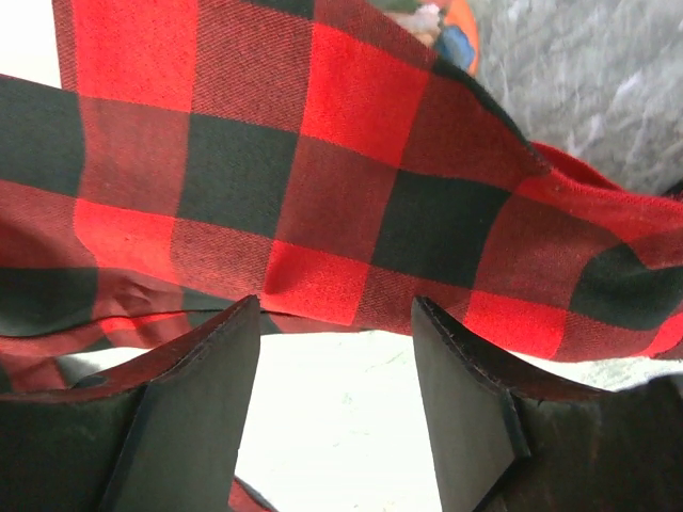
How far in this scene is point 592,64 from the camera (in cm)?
12.9

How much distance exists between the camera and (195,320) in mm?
182

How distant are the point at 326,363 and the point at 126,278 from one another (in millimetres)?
97

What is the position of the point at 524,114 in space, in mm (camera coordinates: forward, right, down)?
(138, 58, -46)

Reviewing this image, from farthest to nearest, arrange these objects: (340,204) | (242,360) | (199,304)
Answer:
(199,304) > (340,204) > (242,360)

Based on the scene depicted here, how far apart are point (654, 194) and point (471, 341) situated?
10.6 cm

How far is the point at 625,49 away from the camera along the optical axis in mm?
126

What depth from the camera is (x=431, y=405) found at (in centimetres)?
11.3

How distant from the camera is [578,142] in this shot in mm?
142

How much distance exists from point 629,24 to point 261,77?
0.361ft

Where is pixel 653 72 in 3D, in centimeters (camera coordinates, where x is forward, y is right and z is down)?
(12.9, 9.5, -5.7)

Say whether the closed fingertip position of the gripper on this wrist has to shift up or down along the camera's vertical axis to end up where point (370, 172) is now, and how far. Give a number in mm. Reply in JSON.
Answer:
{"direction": "up", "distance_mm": 46}

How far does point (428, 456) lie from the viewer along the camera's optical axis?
24.6 centimetres

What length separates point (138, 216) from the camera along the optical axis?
0.150 m

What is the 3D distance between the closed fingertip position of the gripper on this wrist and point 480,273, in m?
0.053

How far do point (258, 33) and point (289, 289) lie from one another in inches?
3.36

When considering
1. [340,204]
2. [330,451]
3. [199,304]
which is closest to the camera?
[340,204]

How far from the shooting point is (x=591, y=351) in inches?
6.08

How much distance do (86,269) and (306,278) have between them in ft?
0.299

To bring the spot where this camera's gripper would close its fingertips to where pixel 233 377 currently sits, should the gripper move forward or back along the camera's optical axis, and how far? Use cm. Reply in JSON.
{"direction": "back", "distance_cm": 3.5}

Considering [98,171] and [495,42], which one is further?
[98,171]

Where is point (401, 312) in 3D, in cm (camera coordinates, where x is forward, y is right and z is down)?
(15.6, 1.9, 2.2)

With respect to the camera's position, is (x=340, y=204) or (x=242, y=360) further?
(x=340, y=204)

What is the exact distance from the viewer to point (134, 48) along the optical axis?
0.127 m

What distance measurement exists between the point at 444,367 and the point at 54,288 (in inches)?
6.29

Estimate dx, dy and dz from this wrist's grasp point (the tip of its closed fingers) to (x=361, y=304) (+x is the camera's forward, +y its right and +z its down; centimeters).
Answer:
(0.7, 1.0, 0.0)

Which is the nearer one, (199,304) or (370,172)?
(370,172)
